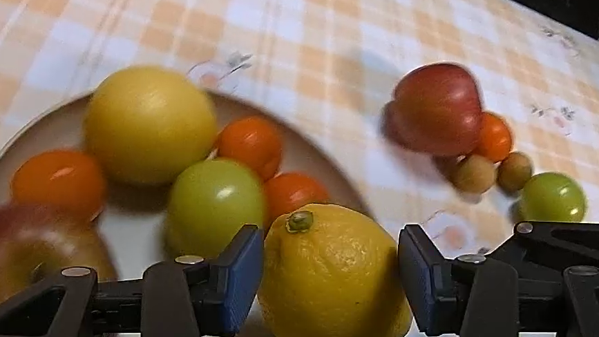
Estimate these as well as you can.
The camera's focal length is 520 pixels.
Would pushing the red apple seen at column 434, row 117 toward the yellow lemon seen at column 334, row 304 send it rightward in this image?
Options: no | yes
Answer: no
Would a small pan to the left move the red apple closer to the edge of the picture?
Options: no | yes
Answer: yes
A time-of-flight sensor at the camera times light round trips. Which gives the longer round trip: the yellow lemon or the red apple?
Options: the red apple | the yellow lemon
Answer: the red apple
